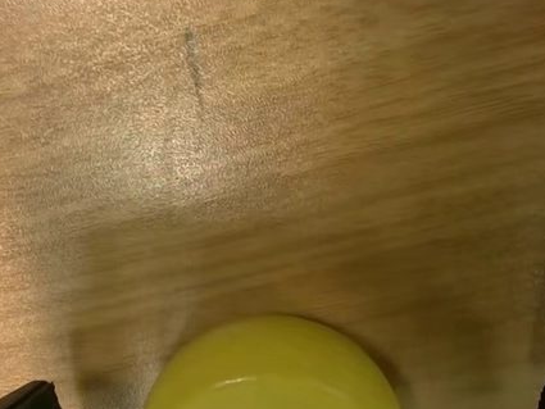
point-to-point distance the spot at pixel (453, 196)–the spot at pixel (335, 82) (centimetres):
3
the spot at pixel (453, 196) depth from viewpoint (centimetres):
9
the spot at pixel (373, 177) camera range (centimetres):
9
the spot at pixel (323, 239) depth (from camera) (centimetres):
9
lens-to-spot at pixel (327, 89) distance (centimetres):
9
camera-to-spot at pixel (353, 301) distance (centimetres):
9
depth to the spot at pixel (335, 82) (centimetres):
9
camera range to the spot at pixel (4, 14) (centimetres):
9
